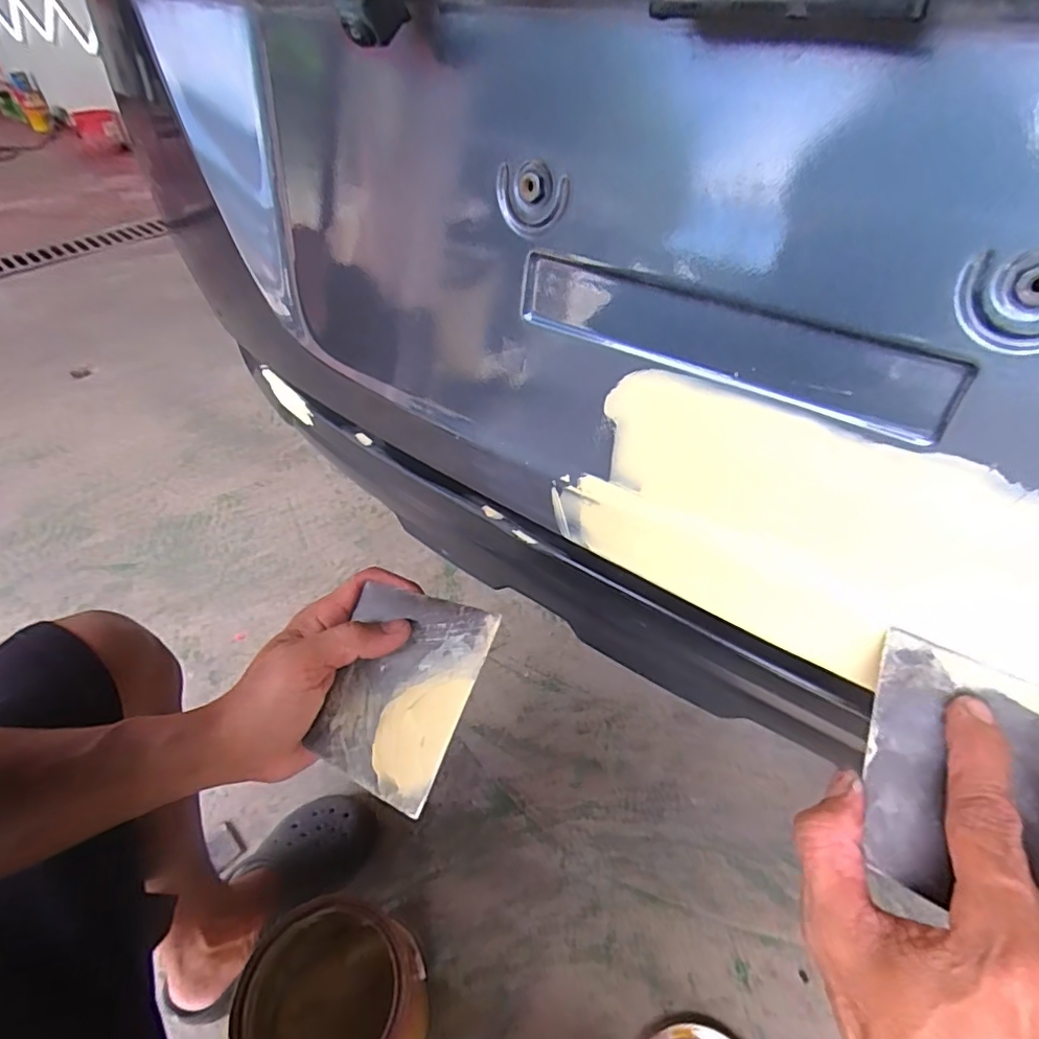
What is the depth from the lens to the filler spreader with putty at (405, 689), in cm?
35.2
